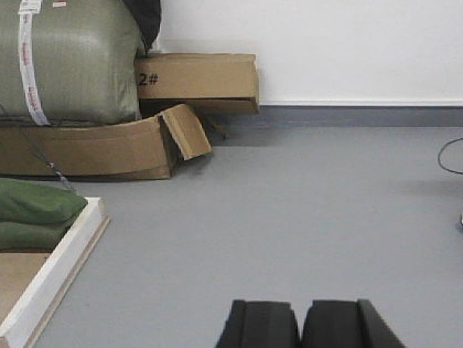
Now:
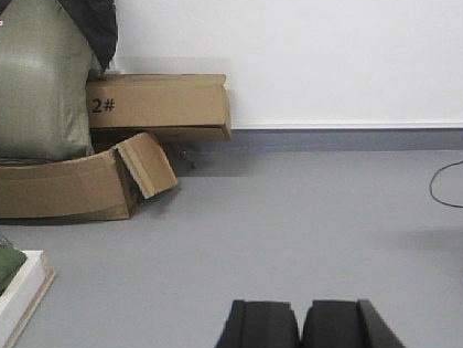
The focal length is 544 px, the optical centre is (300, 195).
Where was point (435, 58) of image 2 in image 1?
[445, 40]
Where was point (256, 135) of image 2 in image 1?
[281, 111]
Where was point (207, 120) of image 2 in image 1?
[239, 94]
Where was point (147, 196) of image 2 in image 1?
[186, 158]
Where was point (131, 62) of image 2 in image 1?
[171, 43]
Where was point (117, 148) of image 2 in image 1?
[161, 115]
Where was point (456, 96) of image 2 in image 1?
out of view
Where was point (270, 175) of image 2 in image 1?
[293, 145]
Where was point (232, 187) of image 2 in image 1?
[259, 155]
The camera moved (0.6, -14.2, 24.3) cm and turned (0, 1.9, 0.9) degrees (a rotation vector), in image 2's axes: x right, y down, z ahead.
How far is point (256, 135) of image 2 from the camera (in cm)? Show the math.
Match in image 1: (281, 111)
Lens distortion: small
With the camera's turn undone = (281, 111) rotated by (0, -1.9, -0.9) degrees = (262, 111)
Shift in y = 111 − 135 = -24 px
Pixels from centre = 111 − 195 = -84 px
Depth = (focal length × move down − pixels from centre × move ahead) ÷ shift = (544 × (-14.2) − (-84) × 24.3) ÷ (-24) = (-7724.8 − (-2041.2)) ÷ (-24) = -5683.6 ÷ (-24) = 236.8 cm
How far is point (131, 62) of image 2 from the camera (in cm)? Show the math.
Match in image 1: (171, 43)
Lens distortion: small
With the camera's turn undone = (171, 43) rotated by (0, -1.9, -0.9) degrees = (149, 44)
Shift in x = 149 − 131 = 18 px
Pixels from centre = 149 − 300 = -151 px
Depth = (focal length × move right − pixels from centre × move ahead) ÷ shift = (544 × 0.6 − (-151) × 24.3) ÷ 18 = (326.4 − (-3669.3)) ÷ 18 = 3995.7 ÷ 18 = 222.0 cm
